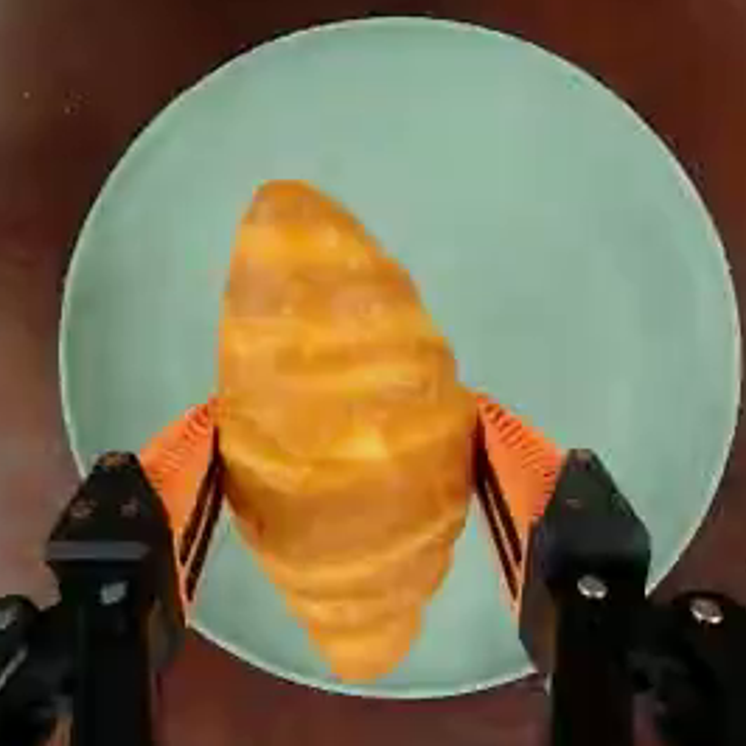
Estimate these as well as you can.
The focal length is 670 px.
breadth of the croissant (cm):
5.9
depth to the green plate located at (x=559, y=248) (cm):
25.3
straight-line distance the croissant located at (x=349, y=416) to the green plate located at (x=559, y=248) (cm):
14.2
